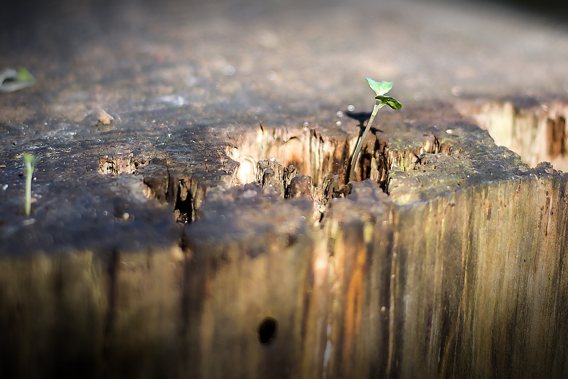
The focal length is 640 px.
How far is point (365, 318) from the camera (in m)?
0.182
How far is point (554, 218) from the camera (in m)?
0.211
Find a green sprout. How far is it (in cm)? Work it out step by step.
Position in the image: (378, 105)
Opposite edges: (347, 180), (387, 82)
Span in the image = sqrt((387 - 347)^2 + (180 - 82)^2) = 106 px
True span: about 3.7 cm
Distance = focal length * true span / span in the image = 640 * 3.7 / 106 = 22.3 cm
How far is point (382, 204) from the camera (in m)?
0.179
